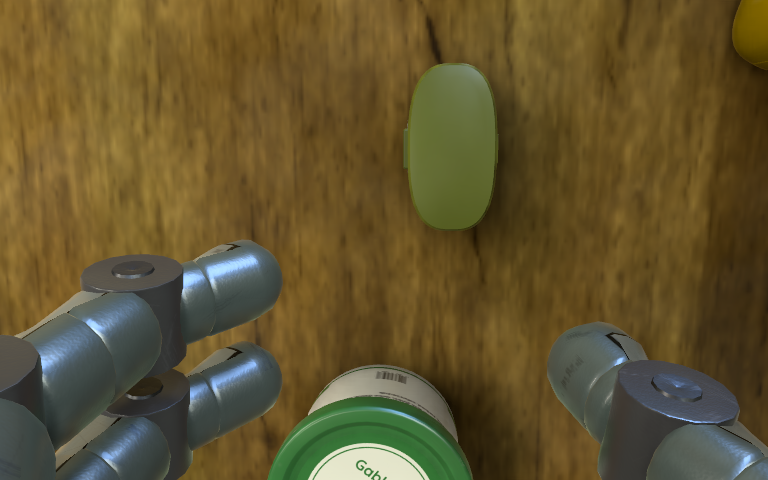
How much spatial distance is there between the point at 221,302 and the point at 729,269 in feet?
0.665

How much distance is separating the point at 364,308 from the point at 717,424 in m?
0.166

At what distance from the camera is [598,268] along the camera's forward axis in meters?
0.237

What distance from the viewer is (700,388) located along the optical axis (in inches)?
3.89

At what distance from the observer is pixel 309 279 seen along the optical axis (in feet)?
0.809

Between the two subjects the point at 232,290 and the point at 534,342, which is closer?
the point at 232,290

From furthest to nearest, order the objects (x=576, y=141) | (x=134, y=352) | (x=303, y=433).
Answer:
1. (x=576, y=141)
2. (x=303, y=433)
3. (x=134, y=352)

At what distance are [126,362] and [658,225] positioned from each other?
0.203 m

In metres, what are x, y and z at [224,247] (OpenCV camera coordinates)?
(-0.031, 0.001, 0.118)

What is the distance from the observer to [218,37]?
0.235 metres

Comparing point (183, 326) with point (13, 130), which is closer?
point (183, 326)

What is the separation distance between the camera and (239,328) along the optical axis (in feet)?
0.826

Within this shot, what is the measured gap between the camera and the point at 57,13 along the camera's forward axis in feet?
0.781

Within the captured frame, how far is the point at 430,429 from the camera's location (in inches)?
7.75

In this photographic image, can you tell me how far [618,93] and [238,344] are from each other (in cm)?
17.0

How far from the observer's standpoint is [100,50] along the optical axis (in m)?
0.239

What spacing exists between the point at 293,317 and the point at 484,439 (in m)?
0.092

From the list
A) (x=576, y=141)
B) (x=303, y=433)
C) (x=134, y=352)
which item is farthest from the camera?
(x=576, y=141)

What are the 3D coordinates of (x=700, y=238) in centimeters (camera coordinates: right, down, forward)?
(12.0, -0.1, 23.3)

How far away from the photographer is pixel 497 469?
25.3cm

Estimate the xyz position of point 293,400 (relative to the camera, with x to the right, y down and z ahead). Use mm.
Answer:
(-37, 66, 255)

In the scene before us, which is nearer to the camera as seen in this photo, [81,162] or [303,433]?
[303,433]
